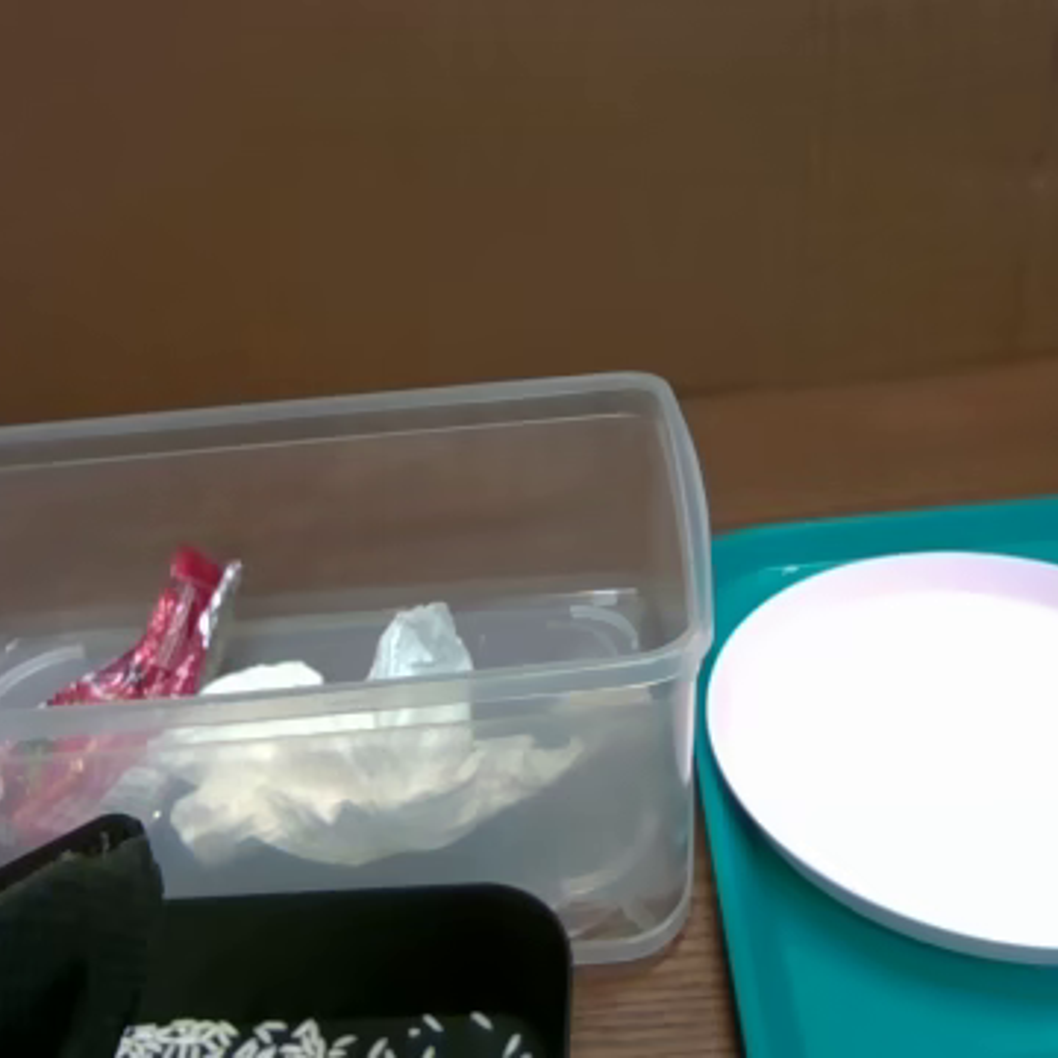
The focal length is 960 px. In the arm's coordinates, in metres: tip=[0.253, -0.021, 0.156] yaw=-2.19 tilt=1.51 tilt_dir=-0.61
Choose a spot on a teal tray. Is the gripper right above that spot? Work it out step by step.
Teal tray: pixel (847, 988)
Spot straight below the gripper: below the picture
Offset right in the picture ≈ 0.052 m
Offset up in the picture ≈ 0.097 m
Picture right, in the arm's axes = (cos(yaw), sin(yaw)) = (cos(-2.19), sin(-2.19)) = (-0.580, -0.814)
Picture up, in the arm's axes = (-sin(yaw), cos(yaw)) = (0.814, -0.580)
Move = offset right × picture right + offset up × picture up = 0.052 × (-0.580, -0.814) + 0.097 × (0.814, -0.580) = (0.049, -0.099) m
Goal = tip + move = (0.253, -0.021) + (0.049, -0.099) = (0.302, -0.120) m
Length of the move = √(0.049² + (-0.099)²) = 0.110 m
Lined up (within 0.02 m)? 0.110 ≥ 0.02, so no
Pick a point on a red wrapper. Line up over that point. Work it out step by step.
Red wrapper: pixel (24, 792)
Spot straight below the gripper: below the picture
Offset right in the picture ≈ -0.154 m
Offset up in the picture ≈ 0.106 m
Picture right, in the arm's axes = (cos(yaw), sin(yaw)) = (cos(-2.19), sin(-2.19)) = (-0.580, -0.814)
Picture up, in the arm's axes = (-sin(yaw), cos(yaw)) = (0.814, -0.580)
Move = offset right × picture right + offset up × picture up = -0.154 × (-0.580, -0.814) + 0.106 × (0.814, -0.580) = (0.176, 0.064) m
Goal = tip + move = (0.253, -0.021) + (0.176, 0.064) = (0.429, 0.043) m
Length of the move = √(0.176² + 0.064²) = 0.187 m
Lined up already (within 0.02 m)? 0.187 ≥ 0.02, so no
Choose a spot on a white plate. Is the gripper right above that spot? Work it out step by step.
White plate: pixel (980, 709)
Spot straight below the gripper: below the picture
Offset right in the picture ≈ 0.119 m
Offset up in the picture ≈ 0.198 m
Picture right, in the arm's axes = (cos(yaw), sin(yaw)) = (cos(-2.19), sin(-2.19)) = (-0.580, -0.814)
Picture up, in the arm's axes = (-sin(yaw), cos(yaw)) = (0.814, -0.580)
Move = offset right × picture right + offset up × picture up = 0.119 × (-0.580, -0.814) + 0.198 × (0.814, -0.580) = (0.092, -0.212) m
Goal = tip + move = (0.253, -0.021) + (0.092, -0.212) = (0.345, -0.233) m
Length of the move = √(0.092² + (-0.212)²) = 0.231 m
Lined up (within 0.02 m)? 0.231 ≥ 0.02, so no
